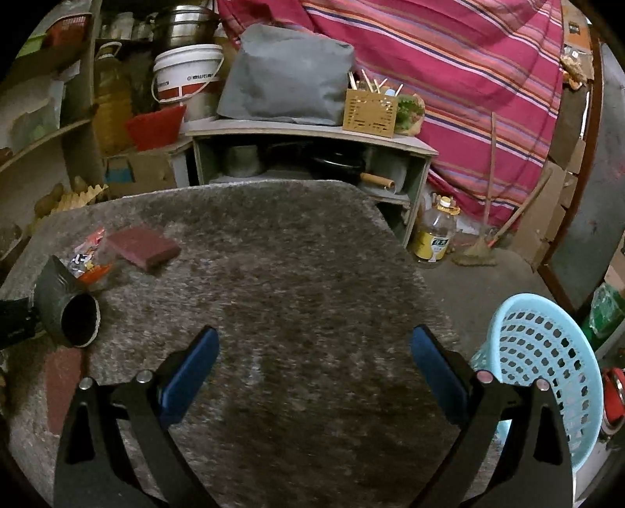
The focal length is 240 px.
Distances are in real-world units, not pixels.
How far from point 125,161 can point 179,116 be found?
22.9cm

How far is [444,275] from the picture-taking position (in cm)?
99.6

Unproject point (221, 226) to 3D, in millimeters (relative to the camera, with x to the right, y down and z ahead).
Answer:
(-118, -39, 290)

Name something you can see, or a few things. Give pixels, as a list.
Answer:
- light-blue perforated plastic basket (547, 360)

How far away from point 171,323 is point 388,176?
744 millimetres

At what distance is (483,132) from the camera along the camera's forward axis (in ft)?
2.783

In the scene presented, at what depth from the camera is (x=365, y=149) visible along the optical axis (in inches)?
30.52

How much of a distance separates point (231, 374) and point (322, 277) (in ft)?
0.405

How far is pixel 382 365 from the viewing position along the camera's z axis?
162 mm

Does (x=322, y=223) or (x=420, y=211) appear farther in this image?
(x=420, y=211)

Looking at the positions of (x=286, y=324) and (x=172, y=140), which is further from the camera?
(x=172, y=140)

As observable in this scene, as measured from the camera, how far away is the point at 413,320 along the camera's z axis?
0.194 m

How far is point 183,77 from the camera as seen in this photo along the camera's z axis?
0.601m

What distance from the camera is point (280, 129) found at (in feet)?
1.970

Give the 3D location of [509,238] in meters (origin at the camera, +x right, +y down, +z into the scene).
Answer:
(1.271, -0.118, 1.173)

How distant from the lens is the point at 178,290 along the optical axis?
205 millimetres

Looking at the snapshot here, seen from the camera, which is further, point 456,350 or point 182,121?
point 182,121

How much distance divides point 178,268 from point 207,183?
2.007 feet
